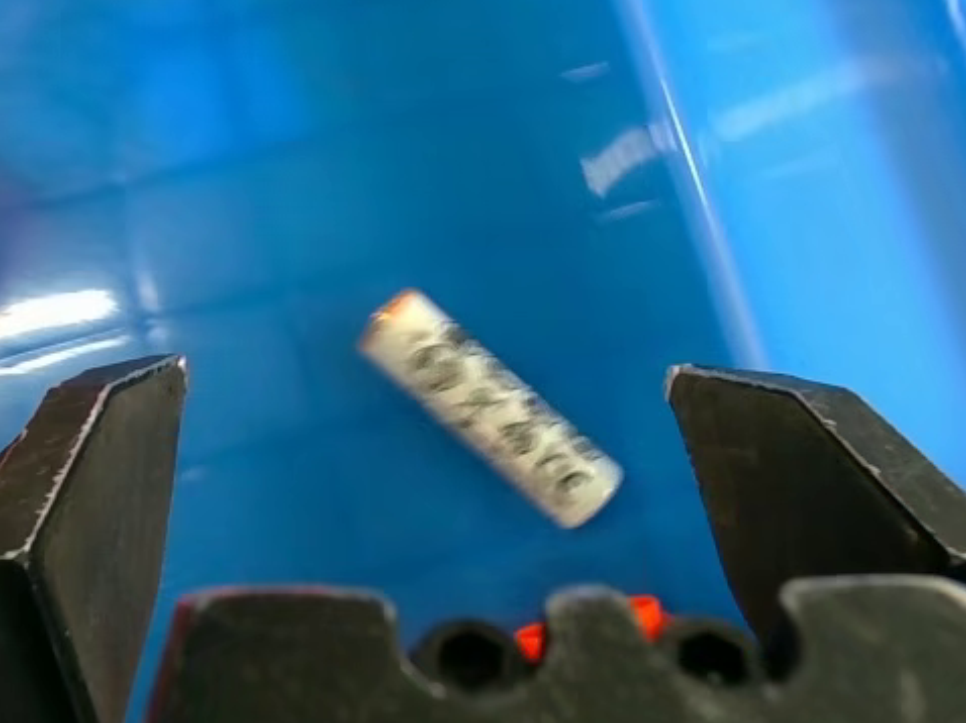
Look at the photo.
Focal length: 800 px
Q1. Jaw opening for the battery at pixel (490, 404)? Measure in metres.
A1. 0.015 m

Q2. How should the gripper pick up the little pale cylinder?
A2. Gently, across its narrow sides

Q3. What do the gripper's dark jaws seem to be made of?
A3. They look like dark, worn metal.

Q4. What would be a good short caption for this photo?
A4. A gripper with its jaws open hovers over a small item in a container.

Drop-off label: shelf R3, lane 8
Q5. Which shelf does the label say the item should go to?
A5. Shelf R3

